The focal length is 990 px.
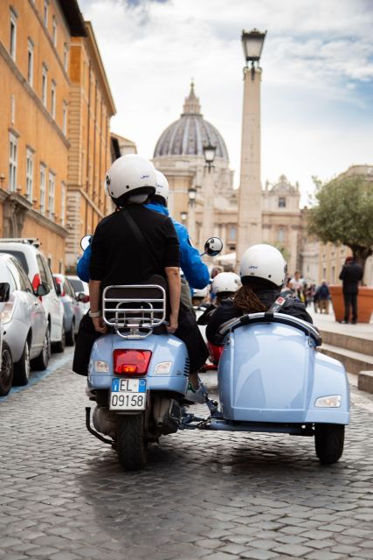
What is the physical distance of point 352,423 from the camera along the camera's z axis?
813 cm

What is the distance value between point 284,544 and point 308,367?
1740 mm

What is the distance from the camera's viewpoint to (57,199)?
128 feet

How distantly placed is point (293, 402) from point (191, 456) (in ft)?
3.13

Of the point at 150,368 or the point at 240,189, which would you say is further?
the point at 240,189

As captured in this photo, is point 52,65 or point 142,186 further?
point 52,65

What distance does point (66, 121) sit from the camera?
4291cm

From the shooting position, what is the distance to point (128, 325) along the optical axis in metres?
5.61

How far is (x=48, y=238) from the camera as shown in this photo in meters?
36.6

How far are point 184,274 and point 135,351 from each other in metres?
0.95

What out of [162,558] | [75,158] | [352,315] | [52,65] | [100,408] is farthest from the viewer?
[75,158]

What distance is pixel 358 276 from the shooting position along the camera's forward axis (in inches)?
899

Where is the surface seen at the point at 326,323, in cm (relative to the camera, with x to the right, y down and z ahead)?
(337, 104, 2395)

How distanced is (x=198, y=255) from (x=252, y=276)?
0.46 metres

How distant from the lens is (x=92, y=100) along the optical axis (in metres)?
51.3

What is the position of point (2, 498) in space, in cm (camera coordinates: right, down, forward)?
(-93, 110, 502)

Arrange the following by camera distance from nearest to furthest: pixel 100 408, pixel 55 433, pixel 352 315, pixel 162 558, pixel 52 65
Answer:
pixel 162 558 < pixel 100 408 < pixel 55 433 < pixel 352 315 < pixel 52 65

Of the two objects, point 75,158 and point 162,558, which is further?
point 75,158

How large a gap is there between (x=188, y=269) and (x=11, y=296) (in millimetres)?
4851

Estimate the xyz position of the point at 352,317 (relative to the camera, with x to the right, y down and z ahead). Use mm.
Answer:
(4027, 901, 24094)

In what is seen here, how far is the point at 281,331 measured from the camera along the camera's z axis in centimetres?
596

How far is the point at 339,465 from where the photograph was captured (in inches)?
238

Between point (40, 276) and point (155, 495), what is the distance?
8.65m
